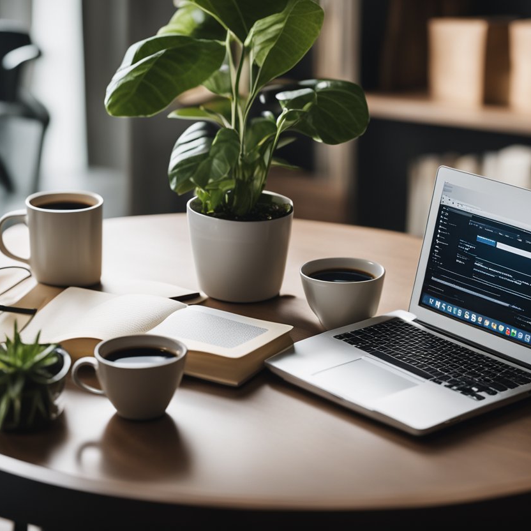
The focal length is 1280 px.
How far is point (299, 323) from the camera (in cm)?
171.6
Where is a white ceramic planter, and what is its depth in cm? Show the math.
Location: (240, 254)
Edge pixels: (192, 250), (285, 258)
Size in pixels = √((285 - 192)² + (258 - 250)²) = 93 px
Real size ≈ 12.8 cm
Distance from the camera = focal length × real size / size in pixels = 1280 × 12.8 / 93 = 176.2 cm
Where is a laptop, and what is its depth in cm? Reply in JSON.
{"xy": [468, 311], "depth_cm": 163.2}
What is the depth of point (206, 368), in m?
1.535
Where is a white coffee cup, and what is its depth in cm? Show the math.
Location: (136, 374)
Edge pixels: (71, 375), (183, 373)
Size in pixels = √((183 - 71)² + (375 - 373)²) = 112 px
Real size ≈ 12.5 cm
Distance from the camera = focal length × real size / size in pixels = 1280 × 12.5 / 112 = 142.9 cm
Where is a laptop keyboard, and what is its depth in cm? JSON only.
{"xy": [438, 359], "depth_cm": 156.8}
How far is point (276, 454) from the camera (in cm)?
138.8
